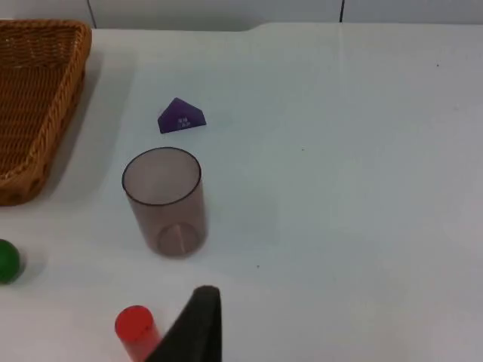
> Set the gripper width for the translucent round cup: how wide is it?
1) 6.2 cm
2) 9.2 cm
1
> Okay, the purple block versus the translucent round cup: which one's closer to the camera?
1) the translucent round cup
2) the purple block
1
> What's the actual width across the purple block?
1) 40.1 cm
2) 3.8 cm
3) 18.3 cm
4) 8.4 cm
2
